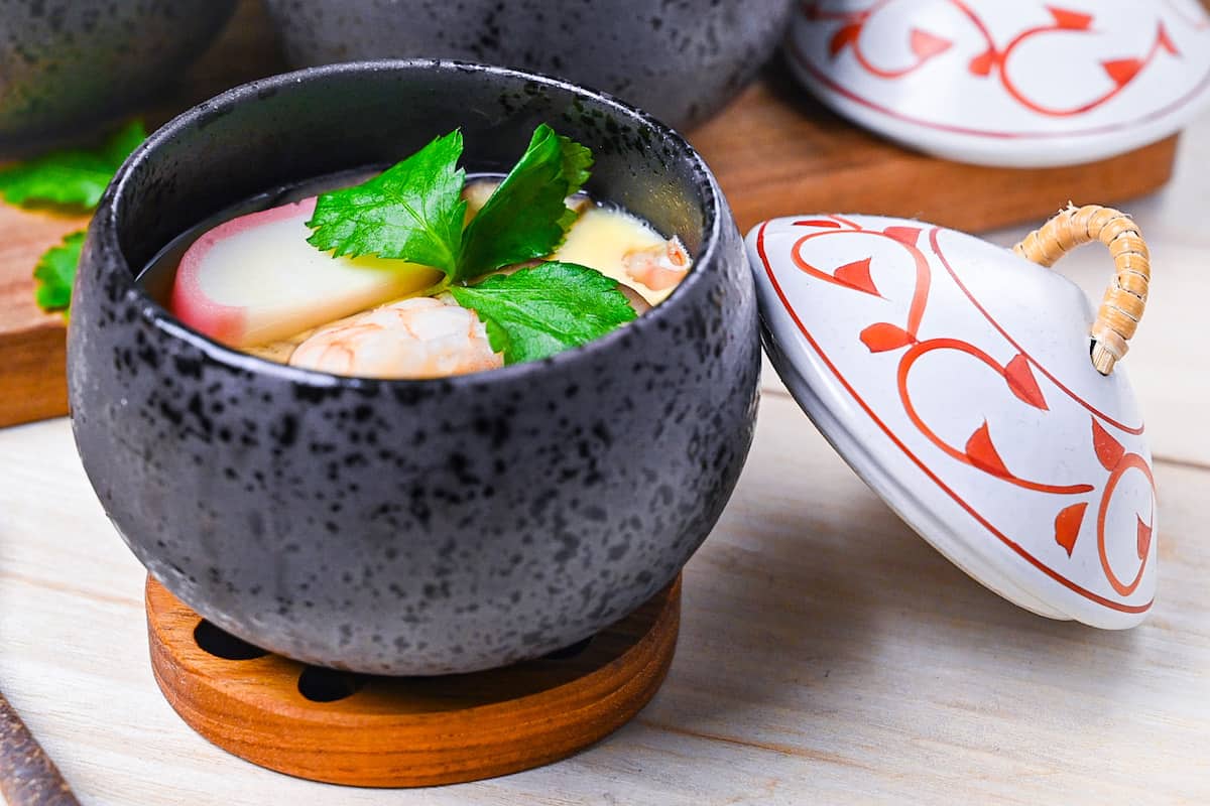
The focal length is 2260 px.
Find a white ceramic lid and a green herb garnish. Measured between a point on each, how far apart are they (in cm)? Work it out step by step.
White ceramic lid: pixel (968, 404), depth ~ 32.2 cm
Green herb garnish: pixel (486, 242), depth ~ 32.8 cm
Gap across the image ~ 7.3 cm
Depth gap = 32.8 - 32.2 = 0.6 cm
Total distance = sqrt(gap across the image**2 + depth gap**2) = sqrt(7.3**2 + 0.6**2) = 7.3 cm
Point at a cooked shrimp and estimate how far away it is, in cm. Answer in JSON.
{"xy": [401, 343], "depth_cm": 29.9}
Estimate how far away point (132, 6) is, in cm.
41.4
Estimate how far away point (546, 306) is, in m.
0.304
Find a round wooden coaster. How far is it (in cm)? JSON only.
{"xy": [407, 707], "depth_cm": 31.6}
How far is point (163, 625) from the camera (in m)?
0.329
